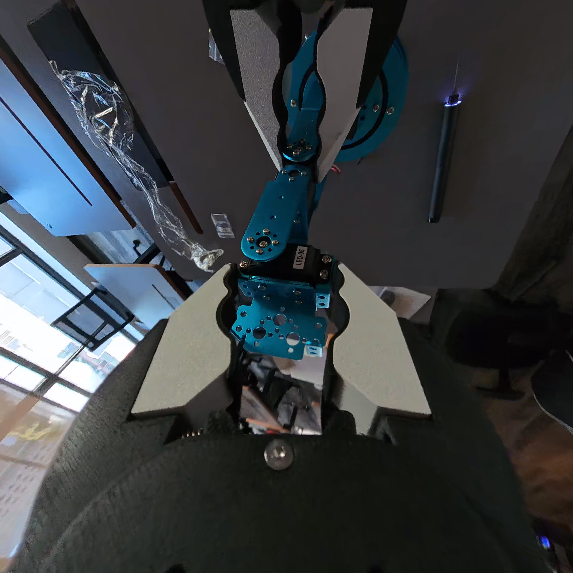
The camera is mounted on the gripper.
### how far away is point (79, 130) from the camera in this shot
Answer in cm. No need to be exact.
46 cm

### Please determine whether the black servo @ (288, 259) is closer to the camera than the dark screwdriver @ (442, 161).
yes

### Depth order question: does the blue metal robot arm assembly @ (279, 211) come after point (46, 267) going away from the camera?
no

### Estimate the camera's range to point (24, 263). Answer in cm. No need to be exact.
258 cm

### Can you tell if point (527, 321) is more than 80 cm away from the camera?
yes

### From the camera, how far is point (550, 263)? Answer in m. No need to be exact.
1.37 m

